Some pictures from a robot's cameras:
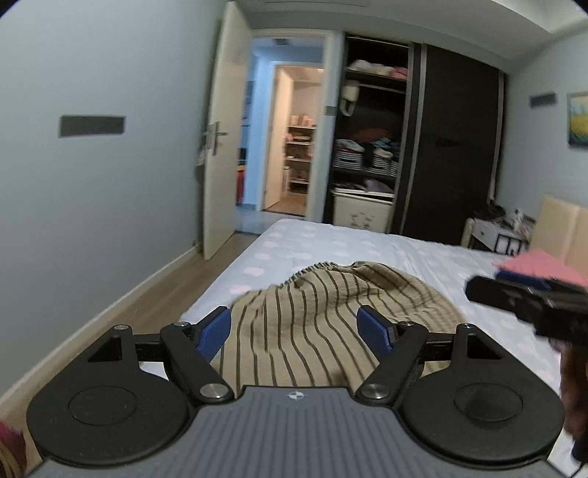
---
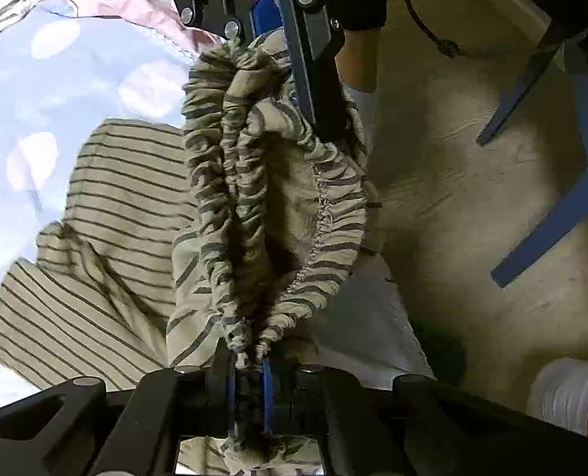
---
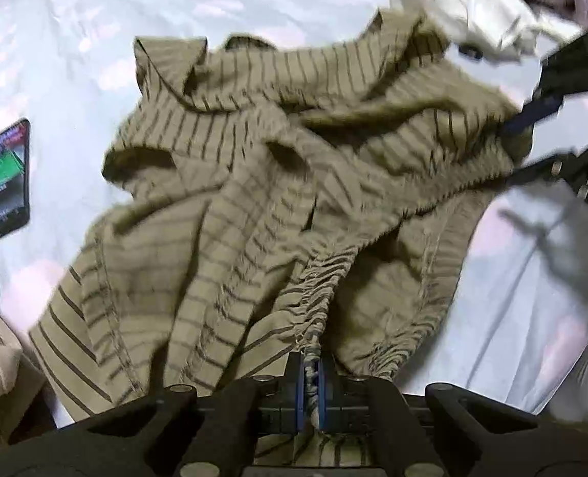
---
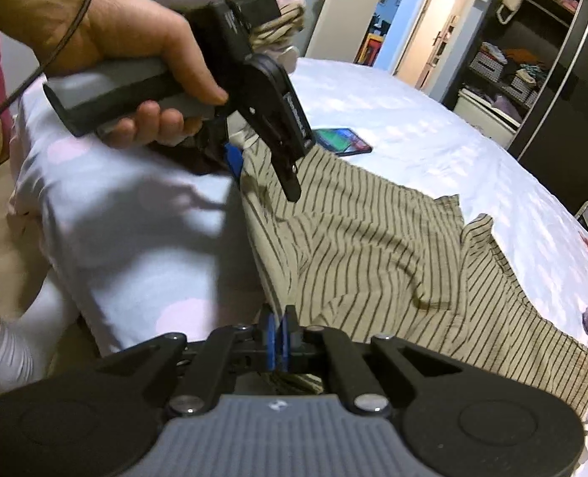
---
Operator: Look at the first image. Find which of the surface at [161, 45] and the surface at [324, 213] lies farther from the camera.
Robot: Probably the surface at [324, 213].
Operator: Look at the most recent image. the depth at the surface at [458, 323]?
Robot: Roughly 0.30 meters from the viewpoint.
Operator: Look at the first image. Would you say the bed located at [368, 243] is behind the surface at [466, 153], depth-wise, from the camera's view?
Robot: No.
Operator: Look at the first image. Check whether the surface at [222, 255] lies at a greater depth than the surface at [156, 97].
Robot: Yes.
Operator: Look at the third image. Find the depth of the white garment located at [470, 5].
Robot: Somewhere near 0.35 meters.
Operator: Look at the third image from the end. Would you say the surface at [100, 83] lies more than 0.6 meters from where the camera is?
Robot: No.
